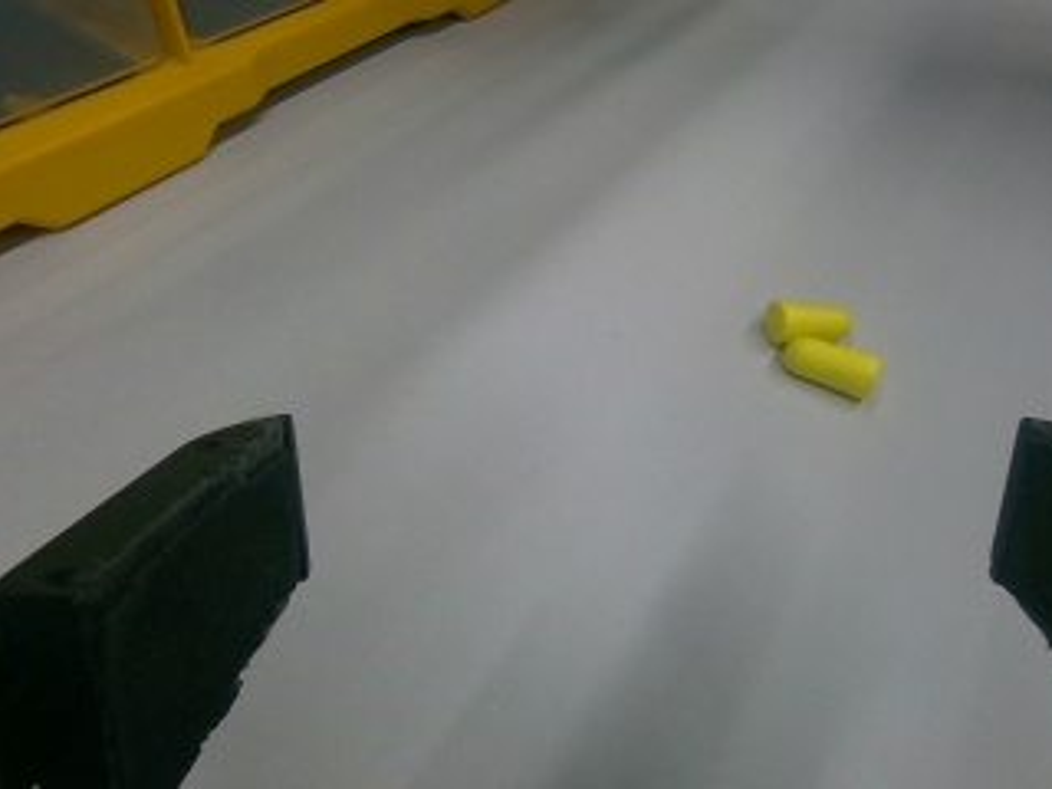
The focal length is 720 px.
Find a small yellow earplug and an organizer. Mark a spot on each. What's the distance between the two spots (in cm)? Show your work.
Small yellow earplug: at (839, 369), depth ≈ 19.2 cm
Organizer: at (64, 96), depth ≈ 20.0 cm
Gap across the image ≈ 22.9 cm
Depth gap = 20.0 - 19.2 = 0.8 cm
Distance = √(gap across the image² + depth gap²) = √(22.9² + 0.8²) = 22.9 cm
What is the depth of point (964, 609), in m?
0.163
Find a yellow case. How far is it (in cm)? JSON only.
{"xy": [70, 159], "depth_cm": 19.4}
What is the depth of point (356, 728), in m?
0.132
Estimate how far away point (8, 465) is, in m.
0.156
